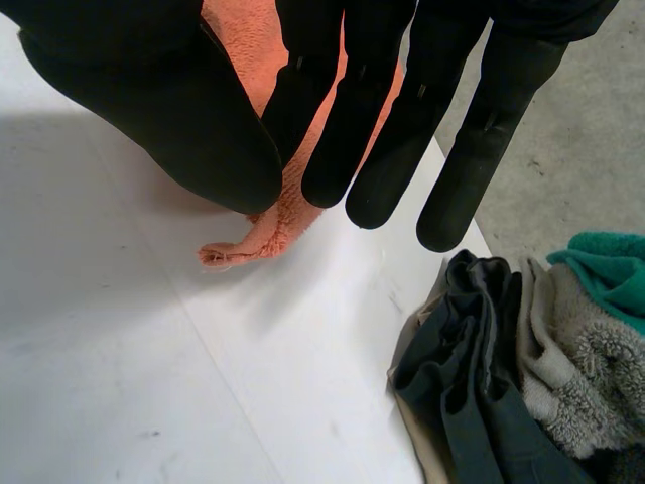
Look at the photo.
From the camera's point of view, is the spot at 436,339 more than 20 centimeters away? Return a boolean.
true

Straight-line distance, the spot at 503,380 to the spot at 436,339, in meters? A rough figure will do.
about 0.05 meters

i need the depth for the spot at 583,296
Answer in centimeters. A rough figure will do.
about 26 centimeters

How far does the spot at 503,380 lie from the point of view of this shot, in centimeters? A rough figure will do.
about 21 centimeters

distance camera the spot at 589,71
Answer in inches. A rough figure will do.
about 20 inches

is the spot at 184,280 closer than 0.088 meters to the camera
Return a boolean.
false

